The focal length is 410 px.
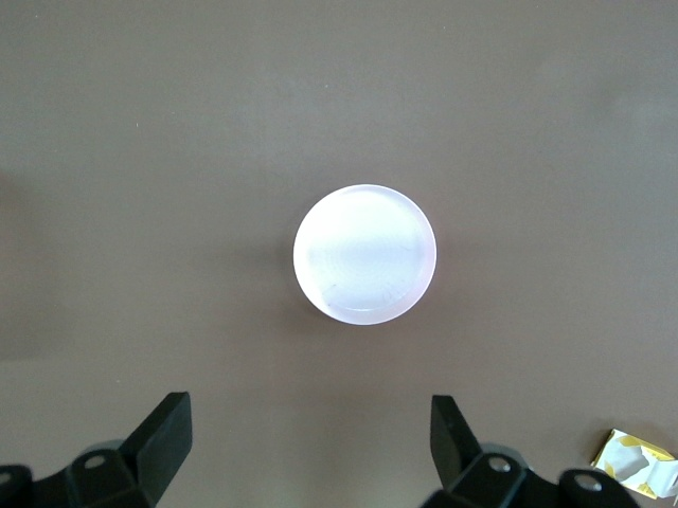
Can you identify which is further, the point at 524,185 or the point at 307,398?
the point at 307,398

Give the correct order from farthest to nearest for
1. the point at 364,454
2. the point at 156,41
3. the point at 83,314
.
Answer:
the point at 364,454, the point at 83,314, the point at 156,41

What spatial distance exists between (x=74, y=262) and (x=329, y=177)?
1.172ft

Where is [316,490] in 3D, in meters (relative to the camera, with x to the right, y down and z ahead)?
(-0.038, 0.355, 0.615)

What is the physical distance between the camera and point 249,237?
540 mm

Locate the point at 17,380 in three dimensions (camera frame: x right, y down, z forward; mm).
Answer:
(-454, 175, 569)

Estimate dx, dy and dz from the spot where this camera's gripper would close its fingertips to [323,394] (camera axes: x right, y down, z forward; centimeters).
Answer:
(-1.5, 13.8, 42.1)

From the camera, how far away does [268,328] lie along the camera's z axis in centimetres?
56.5

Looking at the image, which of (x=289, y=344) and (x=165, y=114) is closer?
(x=165, y=114)

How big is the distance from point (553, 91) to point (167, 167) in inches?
19.69

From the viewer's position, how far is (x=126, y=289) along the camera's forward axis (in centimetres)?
54.8

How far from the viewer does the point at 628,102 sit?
522 mm

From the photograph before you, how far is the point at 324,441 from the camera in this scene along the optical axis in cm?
60.0

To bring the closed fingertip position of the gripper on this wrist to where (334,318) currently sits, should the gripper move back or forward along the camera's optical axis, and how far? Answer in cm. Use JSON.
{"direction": "forward", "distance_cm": 38.1}

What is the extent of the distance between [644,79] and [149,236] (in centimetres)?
66.8

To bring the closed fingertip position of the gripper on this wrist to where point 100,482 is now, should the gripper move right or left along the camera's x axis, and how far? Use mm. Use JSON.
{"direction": "left", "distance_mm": 48}

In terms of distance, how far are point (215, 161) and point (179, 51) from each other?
0.449ft

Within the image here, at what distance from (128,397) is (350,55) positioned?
552 millimetres

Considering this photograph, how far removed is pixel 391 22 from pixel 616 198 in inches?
14.72

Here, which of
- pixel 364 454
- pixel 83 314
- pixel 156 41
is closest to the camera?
pixel 156 41

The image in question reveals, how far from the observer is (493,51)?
50.6cm

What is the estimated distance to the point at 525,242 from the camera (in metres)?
0.553

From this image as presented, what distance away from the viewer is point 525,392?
0.595 m

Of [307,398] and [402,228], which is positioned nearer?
[402,228]

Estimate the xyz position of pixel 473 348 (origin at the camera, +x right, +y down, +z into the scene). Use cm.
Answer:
(18.6, 13.2, 57.9)

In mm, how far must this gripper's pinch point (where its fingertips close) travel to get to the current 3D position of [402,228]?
399

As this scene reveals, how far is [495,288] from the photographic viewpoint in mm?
564
